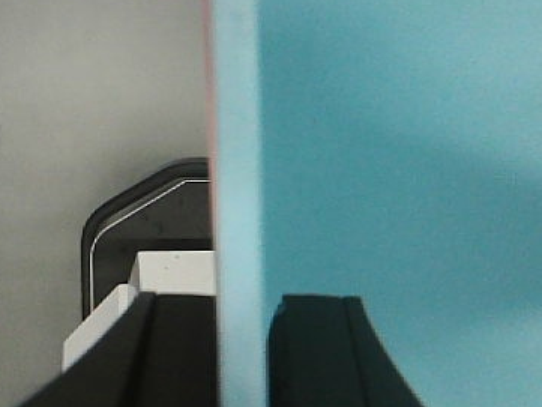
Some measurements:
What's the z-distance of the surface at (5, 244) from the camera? 98.0cm
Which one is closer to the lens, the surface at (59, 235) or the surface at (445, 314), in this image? the surface at (445, 314)
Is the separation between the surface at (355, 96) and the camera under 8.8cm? no
